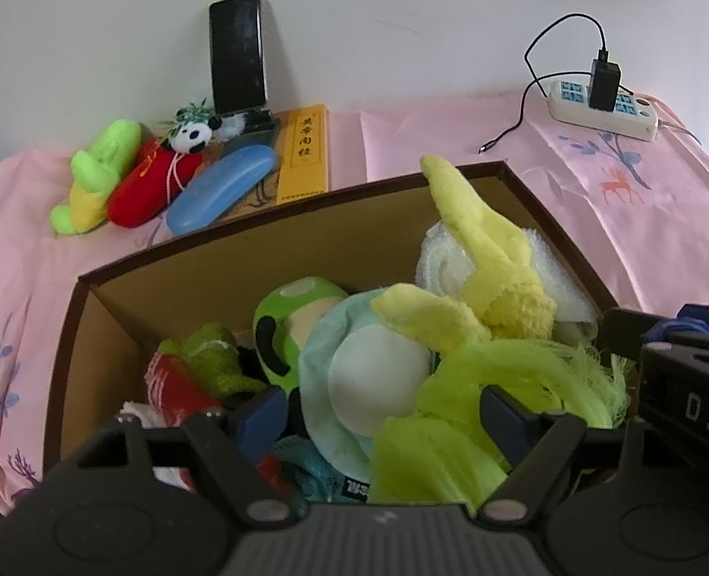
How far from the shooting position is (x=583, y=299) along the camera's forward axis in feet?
0.638

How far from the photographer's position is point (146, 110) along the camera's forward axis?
524 millimetres

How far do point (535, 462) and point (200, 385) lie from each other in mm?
199

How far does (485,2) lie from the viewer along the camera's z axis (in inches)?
17.34

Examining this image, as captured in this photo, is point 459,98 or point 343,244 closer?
point 343,244

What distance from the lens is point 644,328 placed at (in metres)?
0.116

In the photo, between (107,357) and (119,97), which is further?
(119,97)

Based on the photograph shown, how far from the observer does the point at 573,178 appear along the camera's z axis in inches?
15.59

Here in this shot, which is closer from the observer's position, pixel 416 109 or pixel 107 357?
pixel 107 357

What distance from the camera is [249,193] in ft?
1.465

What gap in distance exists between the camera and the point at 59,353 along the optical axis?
0.209 metres

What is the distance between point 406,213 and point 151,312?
0.208 m

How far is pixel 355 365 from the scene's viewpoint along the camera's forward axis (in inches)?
8.20

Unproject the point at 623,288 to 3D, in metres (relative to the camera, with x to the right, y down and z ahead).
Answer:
(0.236, -0.001, 0.300)

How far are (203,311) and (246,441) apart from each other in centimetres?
21.7

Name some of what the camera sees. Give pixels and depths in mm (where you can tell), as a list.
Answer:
- lime mesh cloth (430, 444)
- cardboard box (246, 243): 270 mm

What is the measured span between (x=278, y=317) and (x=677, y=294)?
0.351 meters

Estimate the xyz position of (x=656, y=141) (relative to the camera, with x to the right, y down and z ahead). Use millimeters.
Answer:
(440, -222, 444)
